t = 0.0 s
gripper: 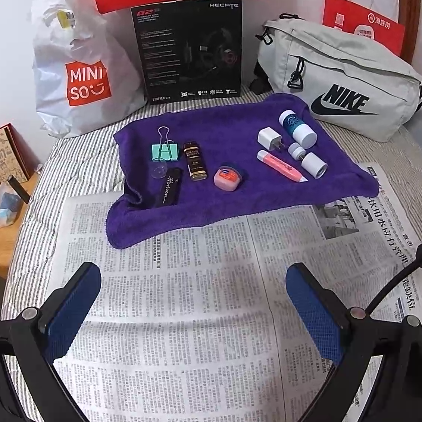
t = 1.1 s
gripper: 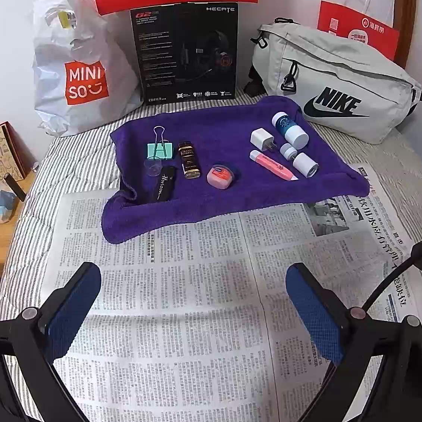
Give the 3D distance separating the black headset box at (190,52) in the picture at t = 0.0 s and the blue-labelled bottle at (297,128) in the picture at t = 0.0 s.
257 mm
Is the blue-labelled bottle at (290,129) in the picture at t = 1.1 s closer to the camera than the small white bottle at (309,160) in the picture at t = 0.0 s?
no
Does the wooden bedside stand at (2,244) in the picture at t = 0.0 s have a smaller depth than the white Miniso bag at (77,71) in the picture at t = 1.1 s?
no
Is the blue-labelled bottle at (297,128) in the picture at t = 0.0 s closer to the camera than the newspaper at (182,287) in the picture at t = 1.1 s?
no
